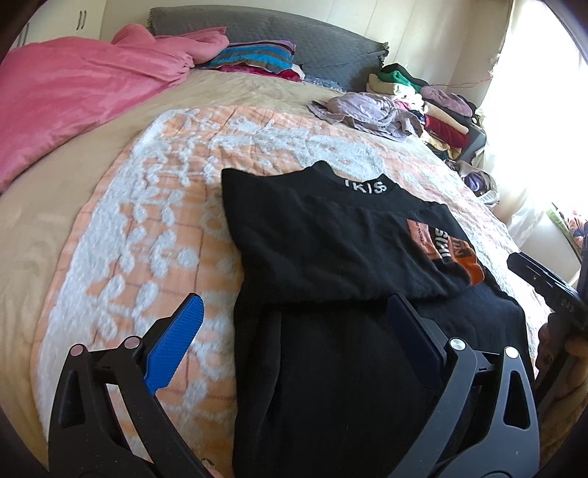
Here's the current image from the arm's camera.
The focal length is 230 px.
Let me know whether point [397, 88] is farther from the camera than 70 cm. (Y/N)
Y
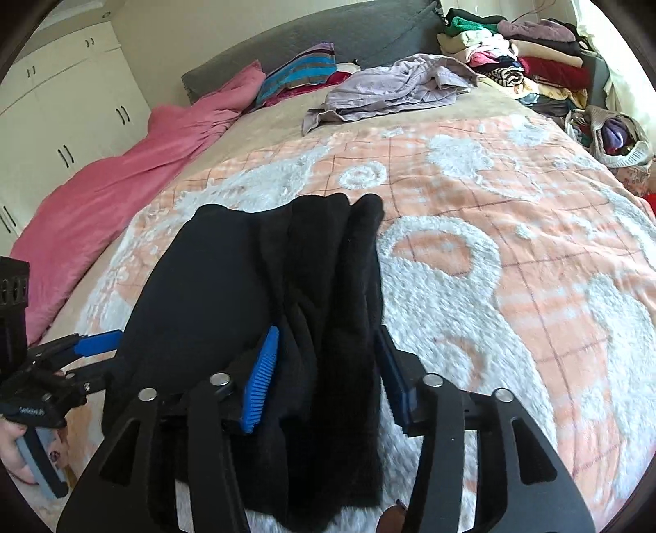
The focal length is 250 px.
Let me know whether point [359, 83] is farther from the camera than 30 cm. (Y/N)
Y
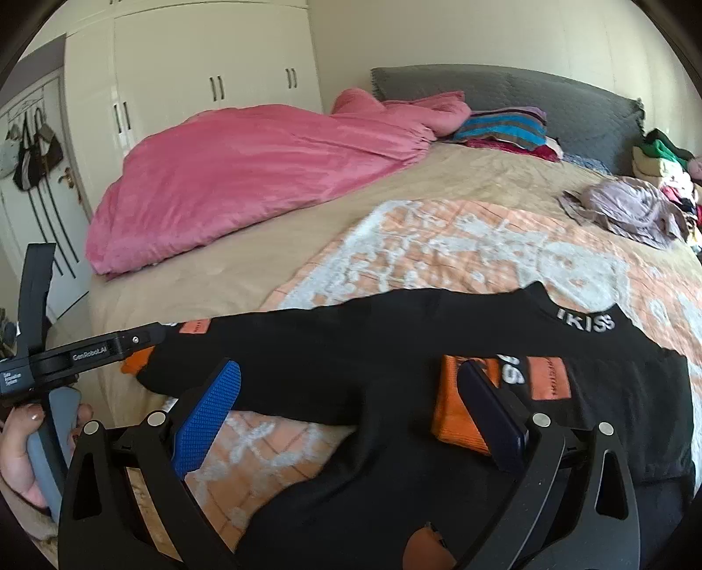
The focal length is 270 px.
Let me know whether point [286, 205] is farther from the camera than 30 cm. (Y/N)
Y
